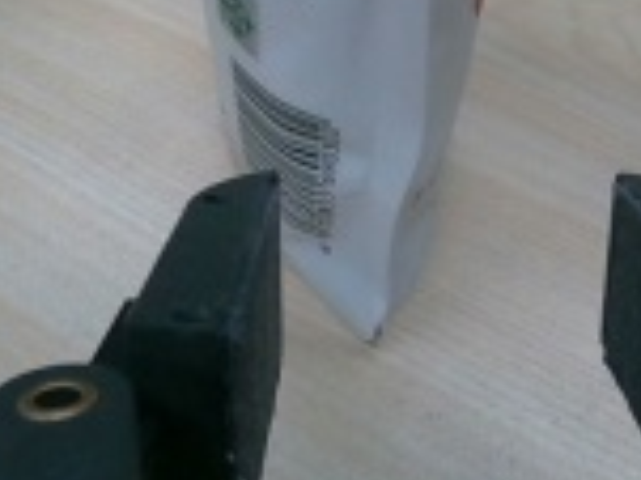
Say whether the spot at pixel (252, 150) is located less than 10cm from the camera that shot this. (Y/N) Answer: N
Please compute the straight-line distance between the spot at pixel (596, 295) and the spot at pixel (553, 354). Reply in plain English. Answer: 1.8cm
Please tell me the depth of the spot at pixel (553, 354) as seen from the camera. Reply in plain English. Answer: Depth: 17.8cm.
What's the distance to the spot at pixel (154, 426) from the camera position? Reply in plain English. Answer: The spot at pixel (154, 426) sits about 7.5cm away.
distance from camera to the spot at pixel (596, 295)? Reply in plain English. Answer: Somewhere near 18.6cm.
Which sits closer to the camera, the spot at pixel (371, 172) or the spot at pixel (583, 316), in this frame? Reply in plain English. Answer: It's the spot at pixel (371, 172).
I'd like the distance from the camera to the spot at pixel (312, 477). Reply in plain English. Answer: The depth is 16.4cm.
